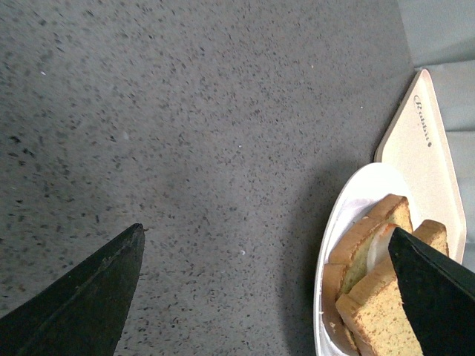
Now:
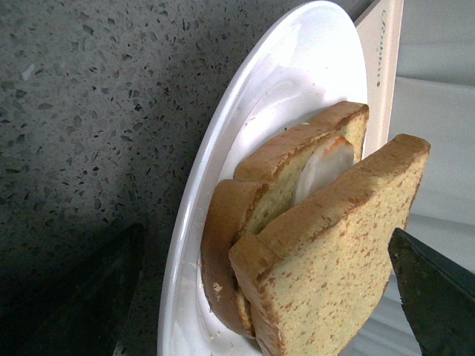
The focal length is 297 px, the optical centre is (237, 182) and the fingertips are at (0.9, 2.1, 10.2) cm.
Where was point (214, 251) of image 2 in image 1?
[327, 304]
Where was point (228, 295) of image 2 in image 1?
[339, 329]
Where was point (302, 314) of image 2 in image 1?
[385, 338]
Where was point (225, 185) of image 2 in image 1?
[326, 268]
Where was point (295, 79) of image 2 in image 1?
[357, 200]
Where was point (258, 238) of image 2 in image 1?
[348, 295]
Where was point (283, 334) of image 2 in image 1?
[375, 349]
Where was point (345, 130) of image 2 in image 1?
[393, 217]
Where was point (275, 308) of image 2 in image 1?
[366, 332]
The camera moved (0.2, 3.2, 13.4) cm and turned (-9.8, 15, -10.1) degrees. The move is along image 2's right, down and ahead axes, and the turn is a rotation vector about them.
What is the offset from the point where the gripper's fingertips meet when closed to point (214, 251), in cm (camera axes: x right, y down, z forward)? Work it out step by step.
Same point in image 1: (327, 304)
Lens distortion: small
With the camera's turn undone = (327, 304) rotated by (9.8, -15, 10.1) degrees = (228, 251)
Parallax in x = 228 − 214 = 14 px
Pixels from centre = 228 − 237 = -9 px
Depth = (focal length × move right − pixels from centre × move ahead) / parallax = (297 × 0.2 − (-9) × 13.4) / 14 = (59.4 − (-120.6)) / 14 = 180 / 14 = 12.9 cm
Right of the camera = (x − centre x) × depth / focal length = (214 − 237) × 12.9 / 297 = -1.0 cm
Down from the camera = (y − centre y) × depth / focal length = (251 − 182) × 12.9 / 297 = 3.0 cm
From the fingertips = (right, down, depth) − fingertips = (-1.0, 3.0, 12.9) − (0.9, 2.1, 10.2) = (-1.9, 0.9, 2.7) cm
Between the fingers? no
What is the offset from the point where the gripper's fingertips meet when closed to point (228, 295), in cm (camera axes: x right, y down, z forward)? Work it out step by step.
Same point in image 1: (339, 329)
Lens distortion: small
With the camera's turn undone = (339, 329) rotated by (9.8, -15, 10.1) degrees = (234, 273)
Parallax in y = 273 − 295 = -22 px
Pixels from centre = 273 − 182 = 91 px
Depth = (focal length × move down − pixels from centre × move ahead) / parallax = (297 × 3.2 − 91 × 13.4) / (-22) = (950.4 − 1219.4) / (-22) = -269 / (-22) = 12.2 cm
Right of the camera = (x − centre x) × depth / focal length = (228 − 237) × 12.2 / 297 = -0.4 cm
Down from the camera = (y − centre y) × depth / focal length = (295 − 182) × 12.2 / 297 = 4.6 cm
From the fingertips = (right, down, depth) − fingertips = (-0.4, 4.6, 12.2) − (0.9, 2.1, 10.2) = (-1.3, 2.5, 2.0) cm
Between the fingers? no
